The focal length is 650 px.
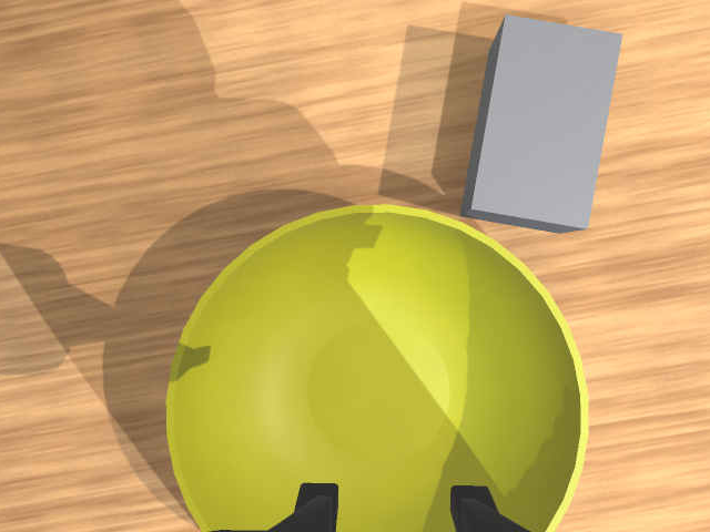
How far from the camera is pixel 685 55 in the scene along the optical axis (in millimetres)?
291

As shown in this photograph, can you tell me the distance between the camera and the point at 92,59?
1.008 ft

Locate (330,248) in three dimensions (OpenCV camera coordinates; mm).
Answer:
(-10, -7, 276)

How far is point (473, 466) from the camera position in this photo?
0.29m

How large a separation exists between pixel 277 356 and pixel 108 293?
0.281ft

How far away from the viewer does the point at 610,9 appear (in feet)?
0.96

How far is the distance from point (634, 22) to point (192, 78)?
0.20 meters

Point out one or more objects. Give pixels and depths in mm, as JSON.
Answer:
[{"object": "block", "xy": [540, 125], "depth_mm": 252}, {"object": "bowl", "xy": [376, 378], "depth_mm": 297}]

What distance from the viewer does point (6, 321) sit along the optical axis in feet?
1.02

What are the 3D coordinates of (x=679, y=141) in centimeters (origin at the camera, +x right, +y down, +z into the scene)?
(14.7, -5.7, 29.2)

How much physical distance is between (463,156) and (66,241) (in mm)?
188

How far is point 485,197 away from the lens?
0.25 m

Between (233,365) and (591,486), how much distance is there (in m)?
0.17

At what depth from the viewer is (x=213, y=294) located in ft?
0.83

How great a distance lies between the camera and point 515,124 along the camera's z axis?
253mm
